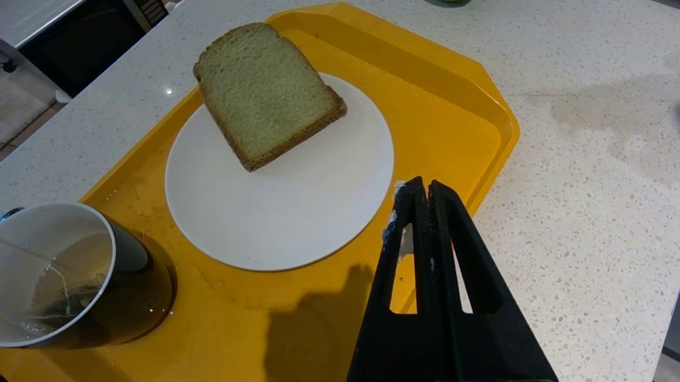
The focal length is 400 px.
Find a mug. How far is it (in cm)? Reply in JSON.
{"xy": [67, 277], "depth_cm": 26.7}
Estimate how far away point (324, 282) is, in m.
0.323
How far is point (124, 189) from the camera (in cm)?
36.0
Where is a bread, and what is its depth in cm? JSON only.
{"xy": [264, 92], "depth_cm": 35.9}
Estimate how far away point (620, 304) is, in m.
0.315
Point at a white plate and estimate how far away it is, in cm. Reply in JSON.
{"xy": [292, 217], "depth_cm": 34.2}
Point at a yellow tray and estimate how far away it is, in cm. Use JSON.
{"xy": [438, 101], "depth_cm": 39.7}
